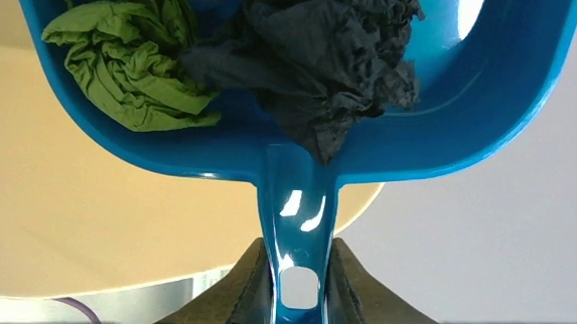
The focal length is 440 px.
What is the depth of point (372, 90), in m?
0.101
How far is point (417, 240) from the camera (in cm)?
32.0
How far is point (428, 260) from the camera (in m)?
0.315
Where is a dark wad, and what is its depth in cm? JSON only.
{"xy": [323, 31], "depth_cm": 9.2}
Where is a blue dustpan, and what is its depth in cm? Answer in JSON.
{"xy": [474, 92], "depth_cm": 11.3}
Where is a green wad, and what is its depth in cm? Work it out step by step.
Pixel: (127, 52)
Endpoints: (42, 36), (195, 36)
Span in the image = 195 - 42 = 153 px
Actual span ≈ 3.4 cm
Depth = focal length * actual span / span in the image = 440 * 3.4 / 153 = 9.8 cm
